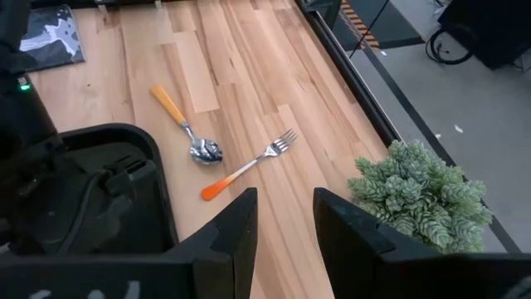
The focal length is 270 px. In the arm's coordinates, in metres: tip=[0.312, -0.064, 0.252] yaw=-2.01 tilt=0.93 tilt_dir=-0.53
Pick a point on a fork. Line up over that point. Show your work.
Fork: pixel (253, 164)
Spot straight below the gripper: (247, 281)
Offset right in the image ≈ 0.003 m
Offset up in the image ≈ 0.161 m
Image right, in the arm's axes = (cos(yaw), sin(yaw)) = (cos(-2.01), sin(-2.01)) = (-0.425, -0.905)
Image up, in the arm's axes = (-sin(yaw), cos(yaw)) = (0.905, -0.425)
Move = offset right × image right + offset up × image up = 0.003 × (-0.425, -0.905) + 0.161 × (0.905, -0.425) = (0.144, -0.071) m
Target = tip + move = (0.312, -0.064) + (0.144, -0.071) = (0.456, -0.135) m
Distance to move = √(0.144² + (-0.071)²) = 0.161 m
Lined up before the move (within 0.02 m)? 0.161 ≥ 0.02, so no
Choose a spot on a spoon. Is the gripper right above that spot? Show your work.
Spoon: pixel (194, 136)
Spot straight below the gripper: (247, 281)
Offset right in the image ≈ -0.089 m
Offset up in the image ≈ 0.201 m
Image right, in the arm's axes = (cos(yaw), sin(yaw)) = (cos(-2.01), sin(-2.01)) = (-0.425, -0.905)
Image up, in the arm's axes = (-sin(yaw), cos(yaw)) = (0.905, -0.425)
Move = offset right × image right + offset up × image up = -0.089 × (-0.425, -0.905) + 0.201 × (0.905, -0.425) = (0.220, -0.005) m
Target = tip + move = (0.312, -0.064) + (0.220, -0.005) = (0.532, -0.069) m
Distance to move = √(0.220² + (-0.005)²) = 0.220 m
Lined up (within 0.02 m)? 0.220 ≥ 0.02, so no
